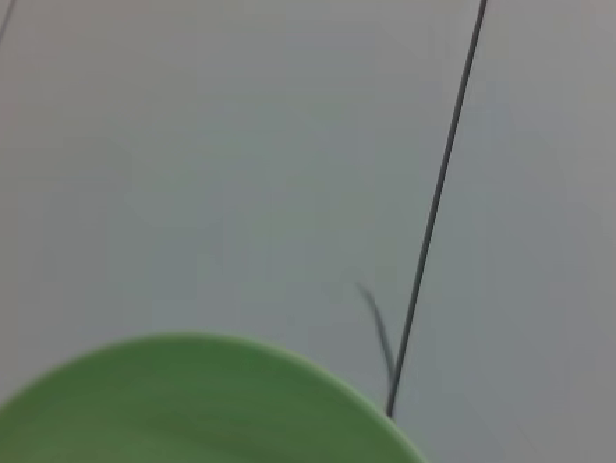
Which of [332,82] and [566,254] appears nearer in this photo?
[566,254]

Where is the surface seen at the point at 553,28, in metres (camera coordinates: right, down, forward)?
(0.154, -0.127, 0.540)

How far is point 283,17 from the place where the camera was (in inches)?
24.36

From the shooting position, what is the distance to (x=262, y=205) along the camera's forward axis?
0.572 meters

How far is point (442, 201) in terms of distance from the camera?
529 millimetres

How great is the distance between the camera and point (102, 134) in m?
0.641

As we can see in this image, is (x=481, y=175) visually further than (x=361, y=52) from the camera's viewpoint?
No

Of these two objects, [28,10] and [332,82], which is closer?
[332,82]

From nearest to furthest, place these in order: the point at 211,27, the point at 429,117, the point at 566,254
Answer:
the point at 566,254
the point at 429,117
the point at 211,27

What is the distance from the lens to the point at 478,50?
0.554m

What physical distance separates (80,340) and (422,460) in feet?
0.851

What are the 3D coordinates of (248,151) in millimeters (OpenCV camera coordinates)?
(-41, -56, 590)

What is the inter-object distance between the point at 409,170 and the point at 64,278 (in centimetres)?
26.0

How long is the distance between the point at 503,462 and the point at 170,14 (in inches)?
16.16

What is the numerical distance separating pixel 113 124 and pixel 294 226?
7.01 inches

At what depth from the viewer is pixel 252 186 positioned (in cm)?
58.0

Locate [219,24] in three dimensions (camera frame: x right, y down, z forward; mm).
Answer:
(-66, -154, 637)

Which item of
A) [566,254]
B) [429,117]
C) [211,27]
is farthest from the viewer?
[211,27]

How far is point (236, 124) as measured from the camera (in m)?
0.602

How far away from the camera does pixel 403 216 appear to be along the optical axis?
53.4 cm

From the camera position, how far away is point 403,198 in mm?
538

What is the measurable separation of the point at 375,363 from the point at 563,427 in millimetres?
112

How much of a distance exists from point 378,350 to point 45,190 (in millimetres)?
295
